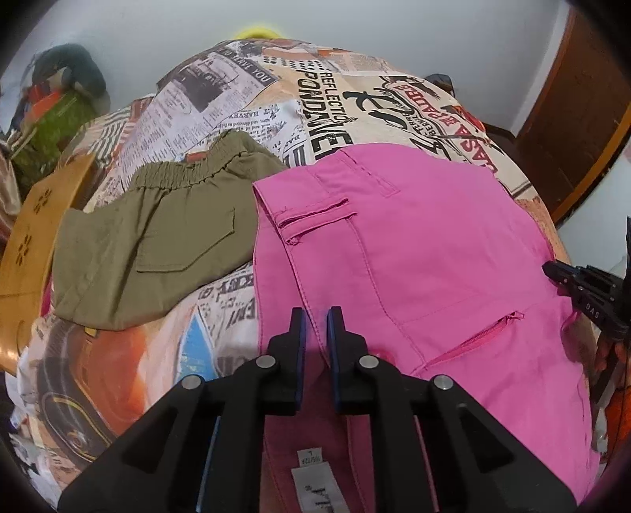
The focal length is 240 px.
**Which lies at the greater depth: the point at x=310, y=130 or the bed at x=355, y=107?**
The bed at x=355, y=107 is more distant.

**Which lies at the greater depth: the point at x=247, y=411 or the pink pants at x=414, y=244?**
The pink pants at x=414, y=244 is more distant.

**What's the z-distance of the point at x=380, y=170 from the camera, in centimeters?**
17.5 centimeters.

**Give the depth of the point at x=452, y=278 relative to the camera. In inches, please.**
I'd estimate 5.2 inches.

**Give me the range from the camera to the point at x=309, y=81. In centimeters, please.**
Roughly 35.9 centimeters.

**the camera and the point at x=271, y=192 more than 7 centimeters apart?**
Yes

